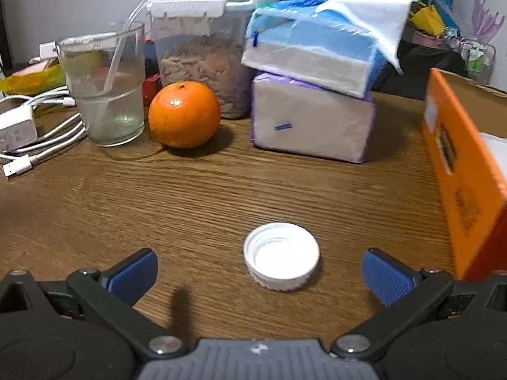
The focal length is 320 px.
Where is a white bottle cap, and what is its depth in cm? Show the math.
Location: (282, 254)
Opposite edges: (243, 253), (318, 260)
Span in pixels = sqrt((318 - 243)^2 + (260 - 253)^2) = 75 px
Actual span ≈ 4.1 cm
Distance = focal length * actual span / span in pixels = 320 * 4.1 / 75 = 17.5 cm
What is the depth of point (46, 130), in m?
0.307
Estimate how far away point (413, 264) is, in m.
0.182
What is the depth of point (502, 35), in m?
1.312
